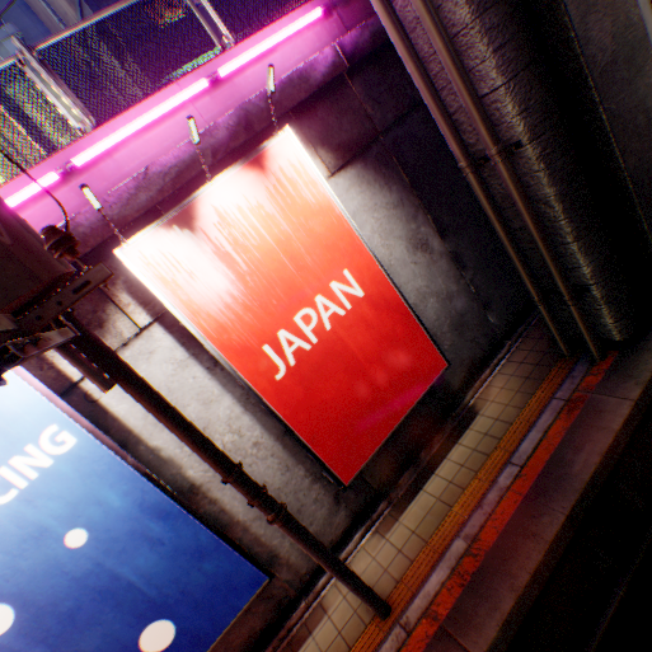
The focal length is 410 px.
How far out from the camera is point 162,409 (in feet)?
13.6

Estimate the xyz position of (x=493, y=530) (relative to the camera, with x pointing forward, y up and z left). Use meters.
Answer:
(5.42, -2.83, -2.33)

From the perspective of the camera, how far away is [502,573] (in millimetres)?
4909

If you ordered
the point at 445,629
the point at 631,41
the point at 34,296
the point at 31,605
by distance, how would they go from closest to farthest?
the point at 34,296, the point at 31,605, the point at 445,629, the point at 631,41

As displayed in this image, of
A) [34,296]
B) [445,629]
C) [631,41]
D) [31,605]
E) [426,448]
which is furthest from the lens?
[426,448]

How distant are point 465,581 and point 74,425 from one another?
5.11m

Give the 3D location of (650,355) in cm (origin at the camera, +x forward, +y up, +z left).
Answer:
(598, -45, -501)

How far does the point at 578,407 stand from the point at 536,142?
3.93m

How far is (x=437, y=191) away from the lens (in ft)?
24.4

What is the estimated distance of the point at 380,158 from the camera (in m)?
6.87

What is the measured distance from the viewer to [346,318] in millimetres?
5916

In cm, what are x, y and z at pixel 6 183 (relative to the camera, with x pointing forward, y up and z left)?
(507, 167, 374)

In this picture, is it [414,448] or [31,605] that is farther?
[414,448]

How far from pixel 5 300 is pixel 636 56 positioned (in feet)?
25.0

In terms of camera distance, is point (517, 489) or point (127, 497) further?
point (517, 489)

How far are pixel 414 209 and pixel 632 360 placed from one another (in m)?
4.29

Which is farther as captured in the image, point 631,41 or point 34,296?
point 631,41

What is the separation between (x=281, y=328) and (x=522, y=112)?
165 inches

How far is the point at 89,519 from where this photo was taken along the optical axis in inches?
181

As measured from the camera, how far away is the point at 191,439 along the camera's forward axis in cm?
427

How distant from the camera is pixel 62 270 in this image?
115 inches

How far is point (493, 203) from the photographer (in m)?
6.03

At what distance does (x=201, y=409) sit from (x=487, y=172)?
544 cm
